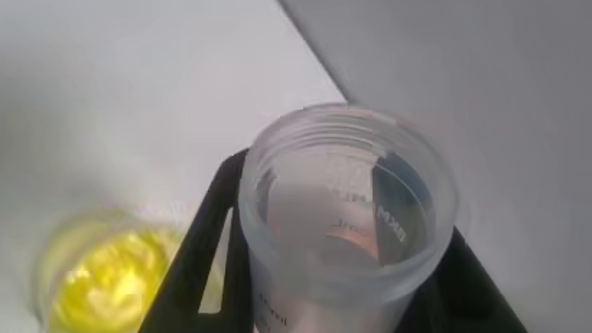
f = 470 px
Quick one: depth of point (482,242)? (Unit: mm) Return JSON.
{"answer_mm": 375}
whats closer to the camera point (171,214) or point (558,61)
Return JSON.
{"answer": "point (558,61)"}
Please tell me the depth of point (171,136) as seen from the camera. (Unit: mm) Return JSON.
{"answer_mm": 289}
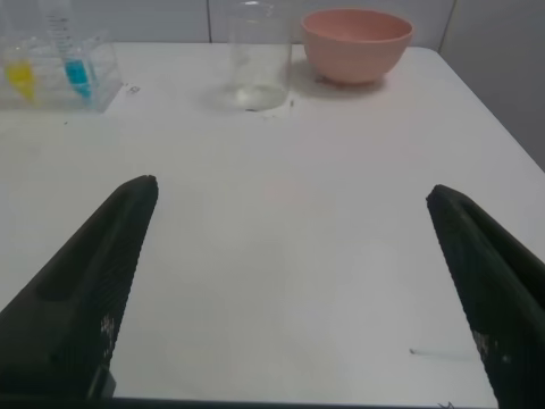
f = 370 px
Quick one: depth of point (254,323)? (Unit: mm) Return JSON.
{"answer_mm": 244}
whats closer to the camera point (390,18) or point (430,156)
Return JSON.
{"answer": "point (430,156)"}
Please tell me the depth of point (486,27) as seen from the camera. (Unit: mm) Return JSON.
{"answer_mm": 625}
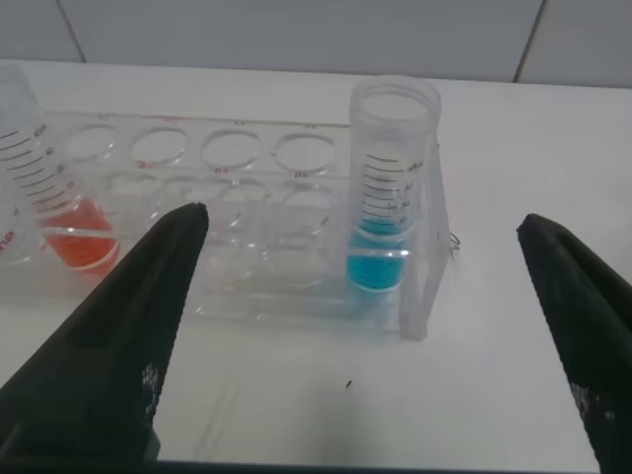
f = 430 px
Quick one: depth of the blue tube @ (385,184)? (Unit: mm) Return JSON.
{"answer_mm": 157}
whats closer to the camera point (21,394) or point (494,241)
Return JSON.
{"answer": "point (21,394)"}
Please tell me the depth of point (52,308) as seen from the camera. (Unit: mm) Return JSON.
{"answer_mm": 238}
